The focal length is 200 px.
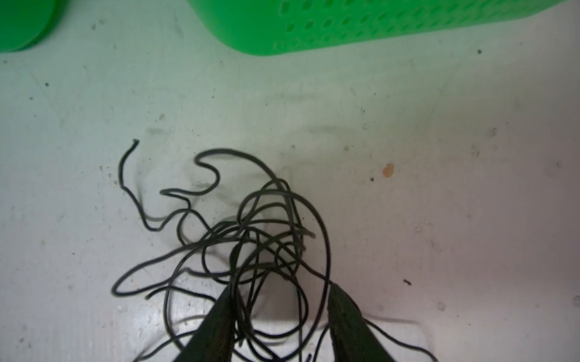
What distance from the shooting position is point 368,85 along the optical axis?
0.12 meters

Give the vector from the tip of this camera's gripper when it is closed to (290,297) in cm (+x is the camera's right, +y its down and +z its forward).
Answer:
(0.8, 1.1, 1.9)

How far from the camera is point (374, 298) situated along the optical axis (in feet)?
0.37

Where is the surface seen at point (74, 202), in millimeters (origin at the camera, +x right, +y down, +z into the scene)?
(-115, 12, 114)

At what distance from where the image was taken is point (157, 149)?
0.377 feet

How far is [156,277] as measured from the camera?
11.3 centimetres

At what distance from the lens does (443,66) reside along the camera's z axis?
116mm

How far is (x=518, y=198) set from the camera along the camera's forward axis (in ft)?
0.38

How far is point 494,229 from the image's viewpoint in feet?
0.38

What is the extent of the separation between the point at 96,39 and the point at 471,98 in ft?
0.71

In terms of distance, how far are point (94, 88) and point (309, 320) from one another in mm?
173

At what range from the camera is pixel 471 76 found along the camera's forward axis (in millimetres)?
116

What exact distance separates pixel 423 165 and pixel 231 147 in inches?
4.32

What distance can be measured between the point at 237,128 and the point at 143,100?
0.06 metres

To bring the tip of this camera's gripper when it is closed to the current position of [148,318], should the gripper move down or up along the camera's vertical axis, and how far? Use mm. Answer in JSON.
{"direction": "down", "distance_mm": 22}

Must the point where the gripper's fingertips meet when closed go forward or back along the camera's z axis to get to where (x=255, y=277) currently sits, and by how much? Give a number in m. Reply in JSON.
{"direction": "forward", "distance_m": 0.018}

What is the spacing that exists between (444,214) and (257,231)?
0.348ft

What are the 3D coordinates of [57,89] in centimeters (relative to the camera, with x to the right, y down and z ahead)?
(-12.5, -4.8, 11.5)

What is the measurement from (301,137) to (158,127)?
81mm

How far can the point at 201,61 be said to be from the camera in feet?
0.38

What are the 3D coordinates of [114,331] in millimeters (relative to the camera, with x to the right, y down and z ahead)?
(-91, 79, 113)

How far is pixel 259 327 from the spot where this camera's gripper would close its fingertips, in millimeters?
34
